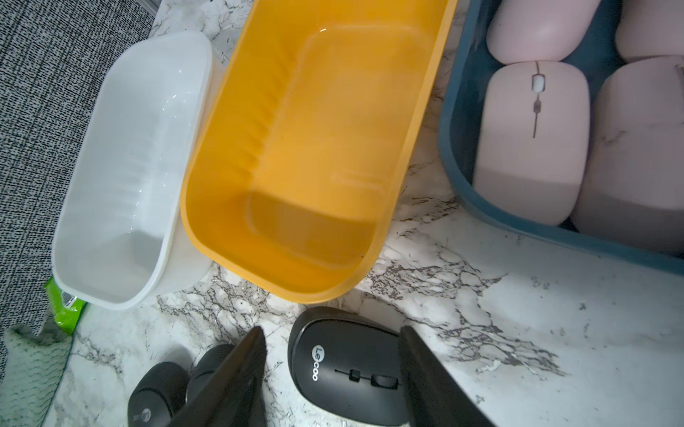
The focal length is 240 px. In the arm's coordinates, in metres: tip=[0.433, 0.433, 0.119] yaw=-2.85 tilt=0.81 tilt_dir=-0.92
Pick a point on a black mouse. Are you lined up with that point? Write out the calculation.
Black mouse: pixel (343, 350)
Where the gripper would land if lowered vertically: (379, 315)
Offset right in the image: about -0.020 m
Offset up in the image: about -0.019 m
Image right, in the arm's axes = (cos(yaw), sin(yaw)) = (cos(-2.85), sin(-2.85)) = (-0.958, -0.287)
Image up, in the arm's axes = (-sin(yaw), cos(yaw)) = (0.287, -0.958)
Move = offset right * image right + offset up * image up = -0.020 * (-0.958, -0.287) + (-0.019) * (0.287, -0.958) = (0.014, 0.024) m
Goal = tip + move = (0.433, 0.433) + (0.014, 0.024) = (0.447, 0.457) m
Length of the move = sqrt(0.014^2 + 0.024^2) = 0.028 m
Lined up (within 0.02 m)? 0.028 >= 0.02, so no
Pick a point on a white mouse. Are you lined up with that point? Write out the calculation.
White mouse: pixel (533, 143)
Where the gripper would land if lowered vertically: (379, 315)
Offset right in the image: about 0.105 m
Offset up in the image: about 0.101 m
Image right, in the arm's axes = (cos(yaw), sin(yaw)) = (cos(-2.85), sin(-2.85)) = (-0.958, -0.287)
Image up, in the arm's axes = (-sin(yaw), cos(yaw)) = (0.287, -0.958)
Move = offset right * image right + offset up * image up = 0.105 * (-0.958, -0.287) + 0.101 * (0.287, -0.958) = (-0.072, -0.127) m
Goal = tip + move = (0.433, 0.433) + (-0.072, -0.127) = (0.361, 0.306) m
Length of the move = sqrt((-0.072)^2 + (-0.127)^2) = 0.146 m
Lined up (within 0.02 m)? 0.146 >= 0.02, so no
